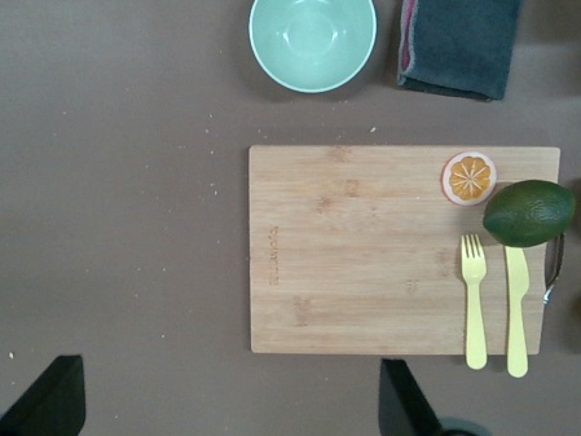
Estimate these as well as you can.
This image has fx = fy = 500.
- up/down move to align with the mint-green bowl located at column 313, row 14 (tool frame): 0.194 m up
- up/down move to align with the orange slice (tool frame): 0.033 m up
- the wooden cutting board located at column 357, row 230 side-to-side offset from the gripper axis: 0.110 m right
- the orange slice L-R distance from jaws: 0.224 m right
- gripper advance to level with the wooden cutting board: 0.378 m
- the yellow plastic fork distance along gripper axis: 0.365 m
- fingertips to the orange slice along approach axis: 0.365 m
